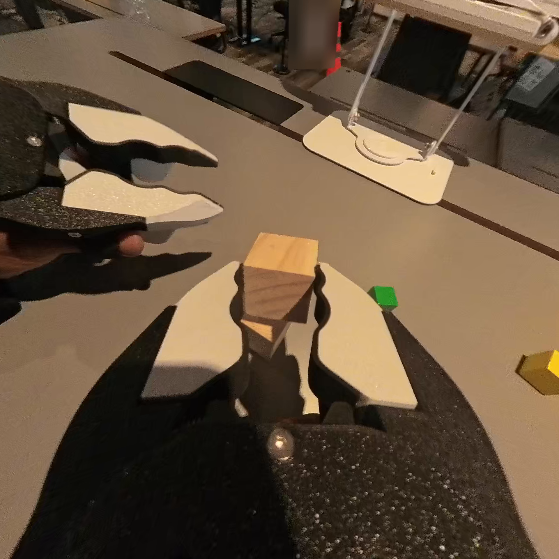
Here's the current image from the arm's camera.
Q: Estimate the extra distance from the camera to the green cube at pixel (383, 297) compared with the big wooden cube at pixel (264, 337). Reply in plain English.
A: Estimated 6.4 cm.
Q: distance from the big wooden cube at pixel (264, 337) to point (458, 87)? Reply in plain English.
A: Estimated: 503.4 cm.
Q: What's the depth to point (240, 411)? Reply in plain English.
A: About 17.4 cm from the camera.
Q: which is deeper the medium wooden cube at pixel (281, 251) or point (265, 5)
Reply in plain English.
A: Point (265, 5) is further away.
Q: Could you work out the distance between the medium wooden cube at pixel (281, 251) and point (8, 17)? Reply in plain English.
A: 463.9 cm
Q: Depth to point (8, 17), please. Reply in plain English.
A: Depth: 249.3 cm.
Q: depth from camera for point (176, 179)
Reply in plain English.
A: 29.2 cm from the camera.
